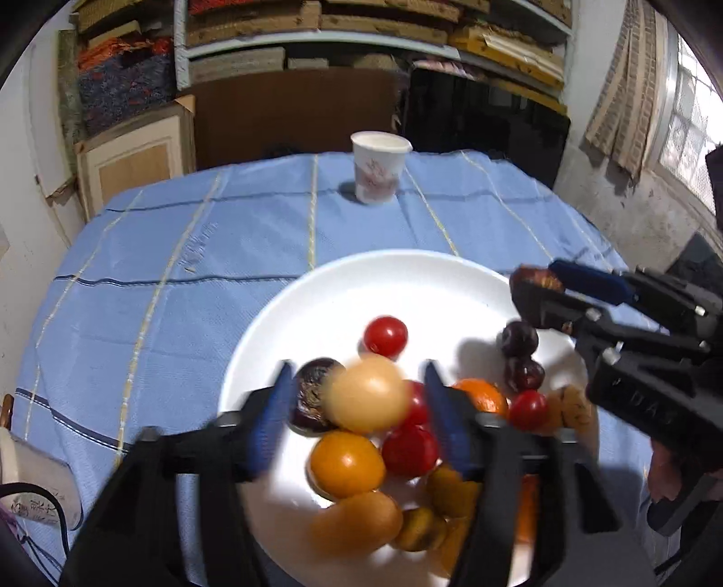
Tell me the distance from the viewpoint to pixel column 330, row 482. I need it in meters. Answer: 0.107 meters
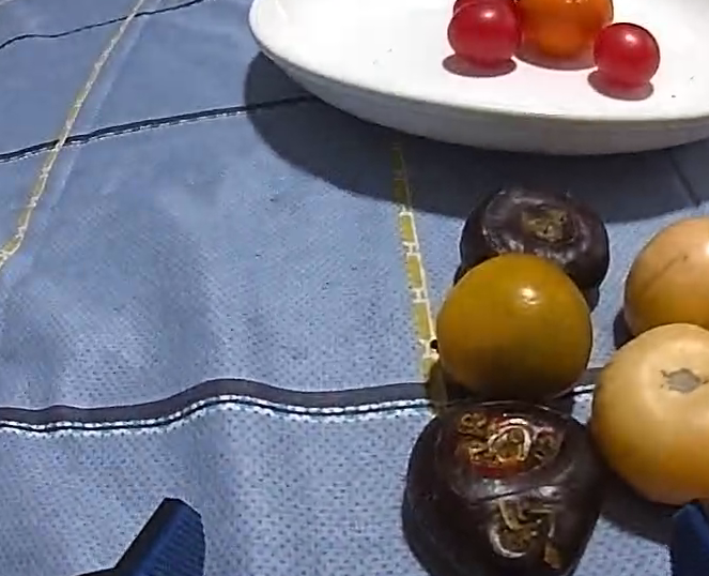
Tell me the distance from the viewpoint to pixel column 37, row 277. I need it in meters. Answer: 0.222 meters
